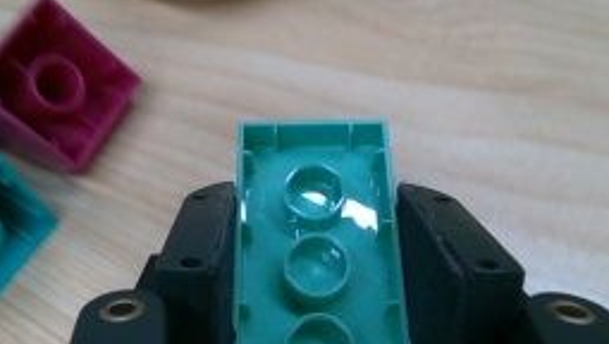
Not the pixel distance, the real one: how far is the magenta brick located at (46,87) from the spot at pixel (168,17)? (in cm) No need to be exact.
roughly 5 cm

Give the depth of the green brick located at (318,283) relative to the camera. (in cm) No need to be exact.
roughly 9 cm

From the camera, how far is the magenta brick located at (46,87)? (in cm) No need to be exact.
roughly 13 cm

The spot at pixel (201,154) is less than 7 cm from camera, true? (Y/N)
N

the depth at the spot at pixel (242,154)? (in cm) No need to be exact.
roughly 11 cm

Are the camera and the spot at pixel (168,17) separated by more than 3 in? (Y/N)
Y

